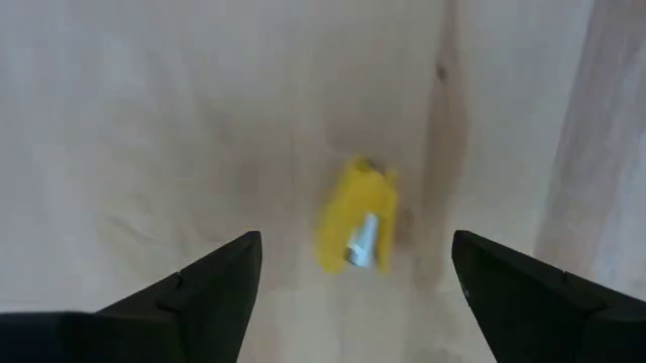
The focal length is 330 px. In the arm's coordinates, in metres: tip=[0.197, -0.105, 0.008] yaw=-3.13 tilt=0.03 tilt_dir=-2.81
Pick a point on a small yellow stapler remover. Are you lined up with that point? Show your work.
Small yellow stapler remover: at (355, 216)
Where the gripper would land: (353, 231)
Offset right in the picture ≈ 0.001 m
Offset up in the picture ≈ 0.006 m
Picture right, in the arm's axes = (cos(yaw), sin(yaw)) = (cos(-3.13), sin(-3.13)) = (-1.000, -0.012)
Picture up, in the arm's axes = (-sin(yaw), cos(yaw)) = (0.012, -1.000)
Move = offset right × picture right + offset up × picture up = 0.001 × (-1.000, -0.012) + 0.006 × (0.012, -1.000) = (-0.001, -0.006) m
New position = tip + move = (0.197, -0.105) + (-0.001, -0.006) = (0.196, -0.111) m
Length of the move = √((-0.001)² + (-0.006)²) = 0.006 m
Lined up (within 0.02 m)? 0.006 < 0.02, so yes
